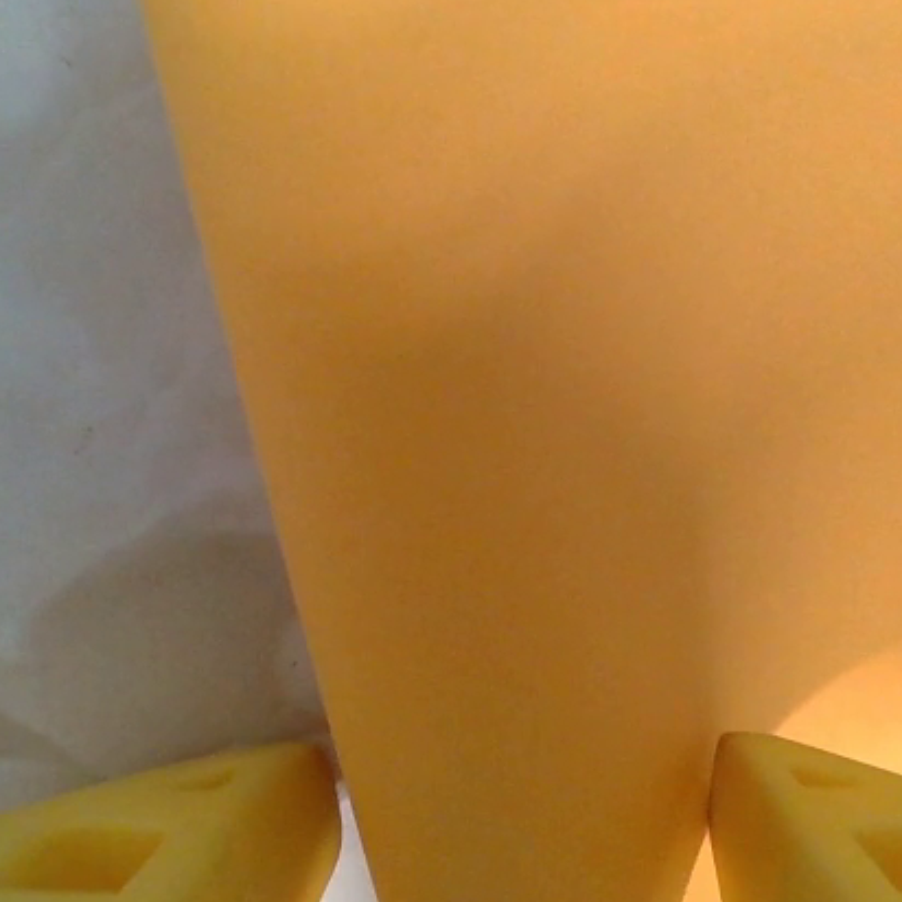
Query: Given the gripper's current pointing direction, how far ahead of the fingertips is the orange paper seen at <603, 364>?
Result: 0.4 in.
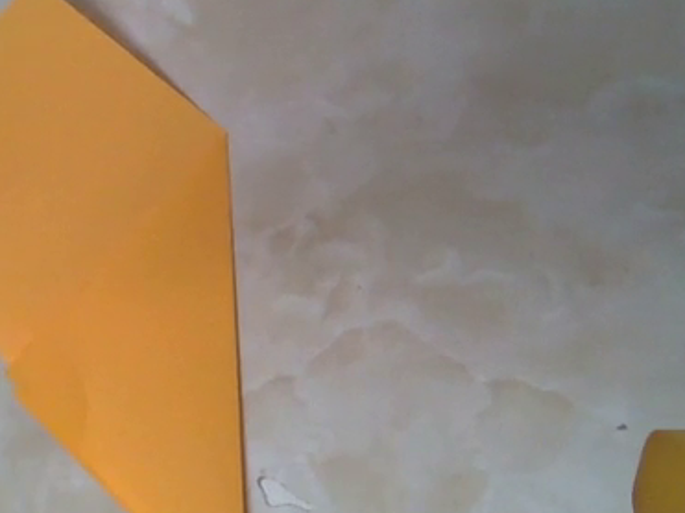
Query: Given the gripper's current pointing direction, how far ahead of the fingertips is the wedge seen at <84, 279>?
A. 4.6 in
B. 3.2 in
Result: A
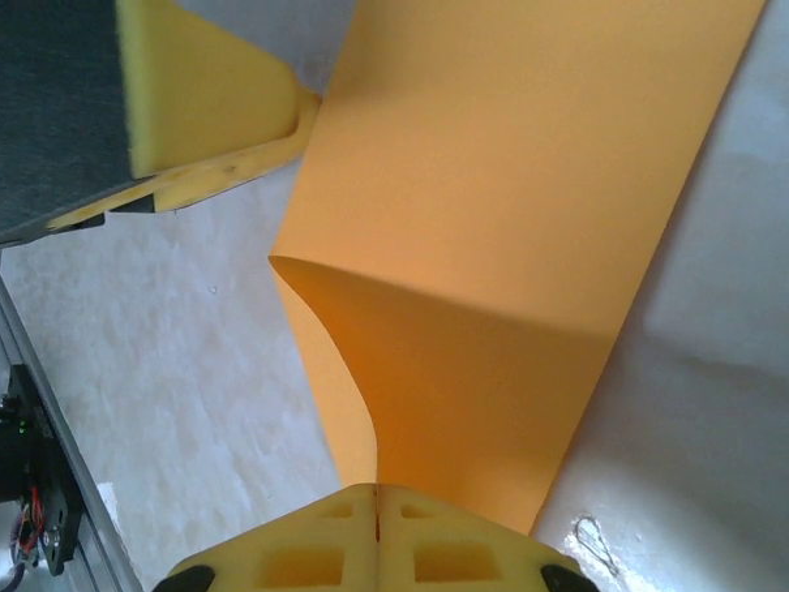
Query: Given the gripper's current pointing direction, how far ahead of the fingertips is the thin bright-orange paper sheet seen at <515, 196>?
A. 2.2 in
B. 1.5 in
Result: A
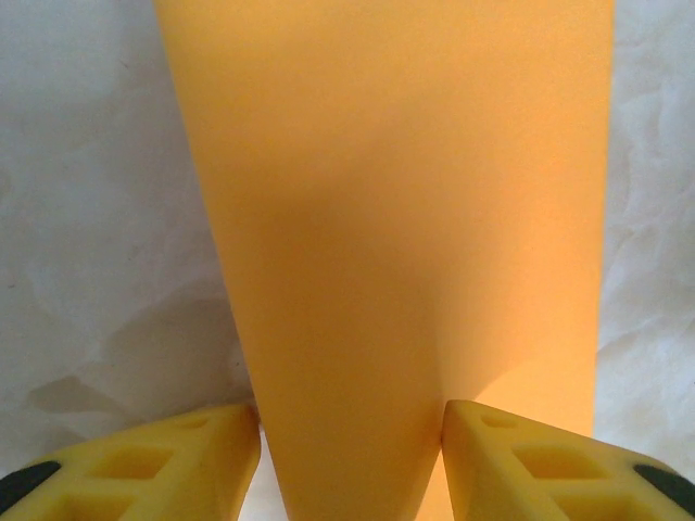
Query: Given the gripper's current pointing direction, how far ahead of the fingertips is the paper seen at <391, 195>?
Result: 0.4 in.
